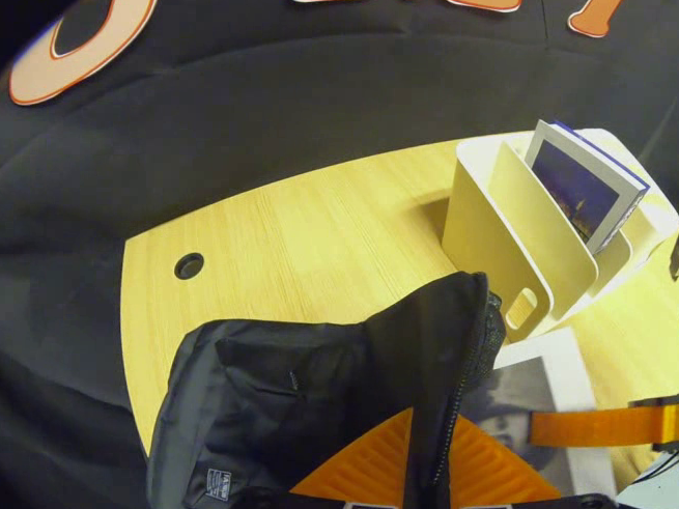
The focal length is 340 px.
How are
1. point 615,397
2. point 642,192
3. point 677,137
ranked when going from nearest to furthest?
1. point 642,192
2. point 615,397
3. point 677,137

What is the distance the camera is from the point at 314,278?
1.604 feet

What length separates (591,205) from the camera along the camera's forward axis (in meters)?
0.300

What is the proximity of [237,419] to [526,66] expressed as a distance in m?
0.822

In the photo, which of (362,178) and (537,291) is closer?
(537,291)

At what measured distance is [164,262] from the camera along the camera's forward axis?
0.554 metres

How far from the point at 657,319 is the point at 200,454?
0.713 meters

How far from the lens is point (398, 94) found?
0.528 m

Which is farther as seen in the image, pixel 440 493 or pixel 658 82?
pixel 658 82

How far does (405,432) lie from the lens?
0.349ft

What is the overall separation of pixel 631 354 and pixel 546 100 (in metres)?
0.654

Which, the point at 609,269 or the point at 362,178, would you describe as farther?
the point at 362,178

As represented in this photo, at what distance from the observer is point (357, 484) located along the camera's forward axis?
7.7 centimetres

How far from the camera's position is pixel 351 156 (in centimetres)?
64.8

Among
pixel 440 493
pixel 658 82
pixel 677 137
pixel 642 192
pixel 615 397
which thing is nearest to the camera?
pixel 440 493

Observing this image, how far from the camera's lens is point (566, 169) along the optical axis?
12.53 inches

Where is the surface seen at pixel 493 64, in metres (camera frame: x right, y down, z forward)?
(0.259, -0.428, 0.491)

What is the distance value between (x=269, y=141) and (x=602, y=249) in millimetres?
553

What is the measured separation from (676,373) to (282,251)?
0.698 meters

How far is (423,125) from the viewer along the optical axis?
616 millimetres

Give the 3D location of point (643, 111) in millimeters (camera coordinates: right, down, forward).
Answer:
(661, -425, 461)

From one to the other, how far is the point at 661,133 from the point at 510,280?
28.20 inches

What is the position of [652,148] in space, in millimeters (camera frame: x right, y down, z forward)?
(777, -359, 536)
